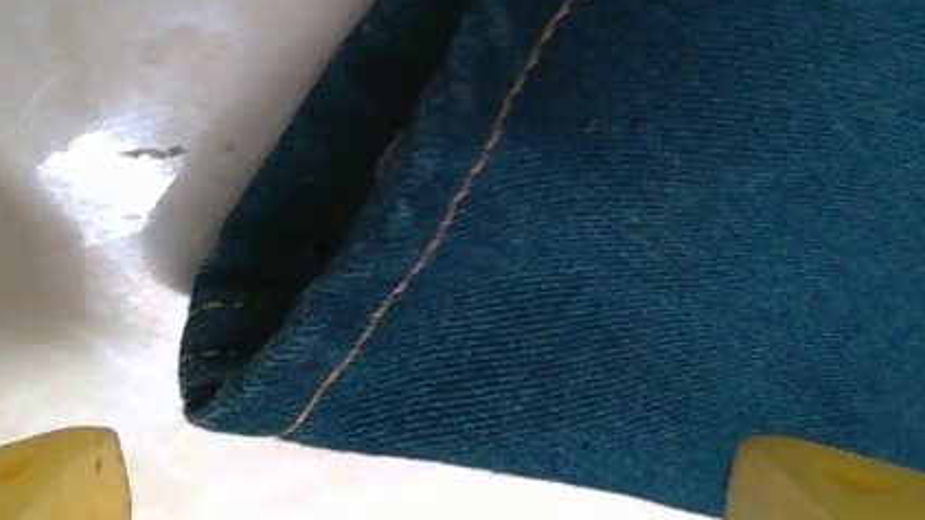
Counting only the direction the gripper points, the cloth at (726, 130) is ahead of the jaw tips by 42 mm.
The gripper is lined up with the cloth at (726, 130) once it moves 42 mm to the right and 22 mm up.
